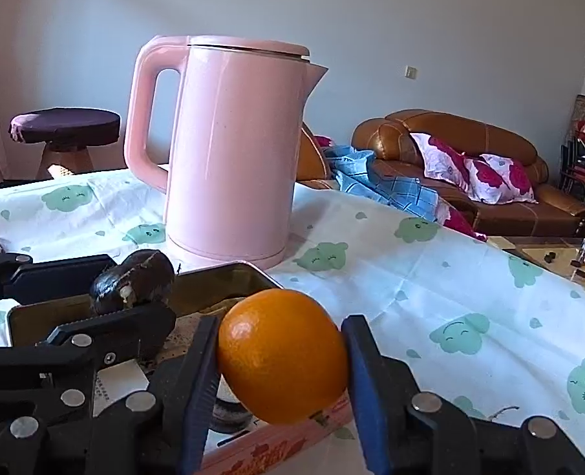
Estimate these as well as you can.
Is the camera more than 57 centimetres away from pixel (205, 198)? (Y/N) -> N
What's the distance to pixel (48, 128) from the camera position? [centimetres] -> 159.2 centimetres
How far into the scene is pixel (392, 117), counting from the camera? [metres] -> 2.731 metres
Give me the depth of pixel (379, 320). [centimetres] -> 36.3 centimetres
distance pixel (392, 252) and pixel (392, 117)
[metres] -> 2.541 metres
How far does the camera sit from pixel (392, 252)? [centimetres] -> 42.9 centimetres
